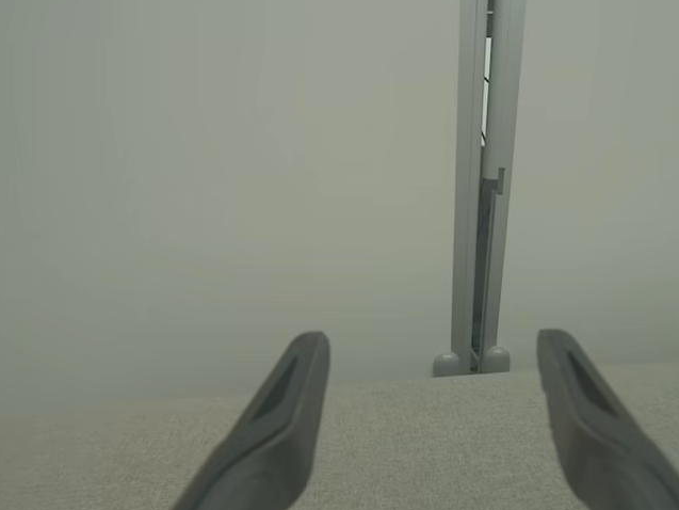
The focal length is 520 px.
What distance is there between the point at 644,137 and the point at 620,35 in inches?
5.05

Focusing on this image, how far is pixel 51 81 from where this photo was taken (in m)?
0.66

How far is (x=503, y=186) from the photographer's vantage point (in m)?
0.67

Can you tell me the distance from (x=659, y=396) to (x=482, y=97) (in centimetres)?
40.8

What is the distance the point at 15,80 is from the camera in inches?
25.90

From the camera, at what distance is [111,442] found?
16.20 inches

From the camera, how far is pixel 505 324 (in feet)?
2.42

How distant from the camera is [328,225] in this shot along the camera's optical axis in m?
0.69

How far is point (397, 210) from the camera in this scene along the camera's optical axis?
26.76 inches

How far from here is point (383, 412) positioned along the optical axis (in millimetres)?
409

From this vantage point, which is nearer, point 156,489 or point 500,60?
point 156,489

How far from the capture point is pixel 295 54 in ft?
2.07

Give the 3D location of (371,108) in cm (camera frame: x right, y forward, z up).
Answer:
(4.2, 64.3, 17.3)

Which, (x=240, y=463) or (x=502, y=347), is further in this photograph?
(x=502, y=347)

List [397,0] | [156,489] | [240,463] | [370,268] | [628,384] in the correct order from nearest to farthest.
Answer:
1. [240,463]
2. [156,489]
3. [628,384]
4. [397,0]
5. [370,268]

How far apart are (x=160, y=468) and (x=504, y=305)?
512 mm

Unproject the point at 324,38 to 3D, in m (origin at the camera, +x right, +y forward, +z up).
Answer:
(-0.012, 0.623, 0.241)

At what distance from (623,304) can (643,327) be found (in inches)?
2.19

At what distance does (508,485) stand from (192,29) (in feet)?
1.87

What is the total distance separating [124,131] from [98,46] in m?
0.09

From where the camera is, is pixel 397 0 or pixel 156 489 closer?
pixel 156 489

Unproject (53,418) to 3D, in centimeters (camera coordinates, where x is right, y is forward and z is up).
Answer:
(-23.3, 46.8, -13.7)

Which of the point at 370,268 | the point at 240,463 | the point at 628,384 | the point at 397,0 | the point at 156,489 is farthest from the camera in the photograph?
the point at 370,268
